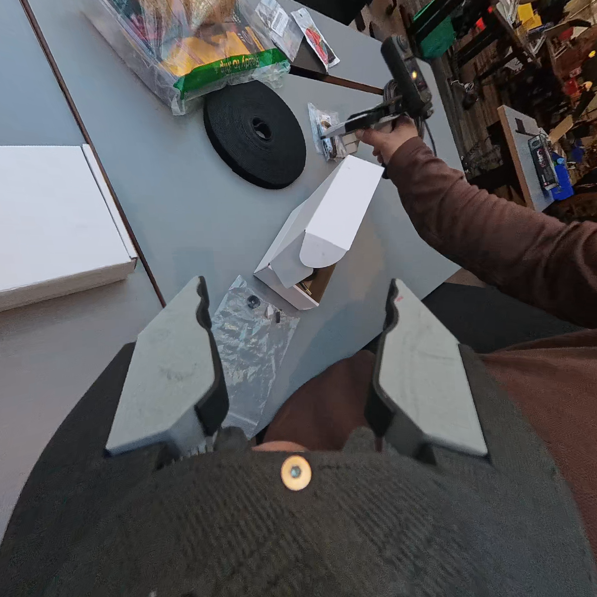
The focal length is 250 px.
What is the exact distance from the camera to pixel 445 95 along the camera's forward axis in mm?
3213

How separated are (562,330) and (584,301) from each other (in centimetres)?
19.6

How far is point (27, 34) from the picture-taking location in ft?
0.940

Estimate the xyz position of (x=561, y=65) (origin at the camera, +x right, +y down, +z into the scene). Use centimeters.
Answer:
(436.6, -386.1, 415.5)

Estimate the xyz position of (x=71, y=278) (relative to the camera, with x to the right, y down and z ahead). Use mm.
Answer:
(-184, -16, 203)

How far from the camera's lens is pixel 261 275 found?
0.389 m

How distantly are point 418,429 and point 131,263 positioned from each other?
25.9 cm

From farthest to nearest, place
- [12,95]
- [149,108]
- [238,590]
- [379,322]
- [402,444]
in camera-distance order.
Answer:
1. [379,322]
2. [149,108]
3. [12,95]
4. [402,444]
5. [238,590]

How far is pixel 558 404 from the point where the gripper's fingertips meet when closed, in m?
0.229

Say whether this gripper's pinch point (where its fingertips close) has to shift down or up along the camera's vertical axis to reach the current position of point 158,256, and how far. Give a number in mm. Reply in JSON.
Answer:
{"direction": "up", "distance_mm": 40}

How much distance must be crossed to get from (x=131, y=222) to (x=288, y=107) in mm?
363

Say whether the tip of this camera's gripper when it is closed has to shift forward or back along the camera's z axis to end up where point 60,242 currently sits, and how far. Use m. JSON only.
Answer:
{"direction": "forward", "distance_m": 0.045}

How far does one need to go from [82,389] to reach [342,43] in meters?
0.905

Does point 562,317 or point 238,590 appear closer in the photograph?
point 238,590

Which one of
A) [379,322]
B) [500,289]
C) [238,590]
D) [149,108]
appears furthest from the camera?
[379,322]

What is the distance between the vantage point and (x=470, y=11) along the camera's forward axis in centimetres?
272.2

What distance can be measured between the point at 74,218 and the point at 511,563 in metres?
0.293

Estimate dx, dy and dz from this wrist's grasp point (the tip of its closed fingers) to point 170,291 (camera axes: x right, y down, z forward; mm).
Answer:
(-166, 6, 175)

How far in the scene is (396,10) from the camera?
105.27 inches

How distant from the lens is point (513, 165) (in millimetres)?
1734

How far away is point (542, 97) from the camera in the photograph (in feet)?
14.734

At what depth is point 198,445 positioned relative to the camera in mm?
69

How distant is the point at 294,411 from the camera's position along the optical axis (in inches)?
14.18

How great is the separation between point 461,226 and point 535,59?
5185 millimetres

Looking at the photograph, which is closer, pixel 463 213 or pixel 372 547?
pixel 372 547

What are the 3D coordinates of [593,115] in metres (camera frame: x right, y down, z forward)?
(4.510, -2.790, 3.826)

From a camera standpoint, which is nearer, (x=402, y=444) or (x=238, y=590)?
(x=238, y=590)
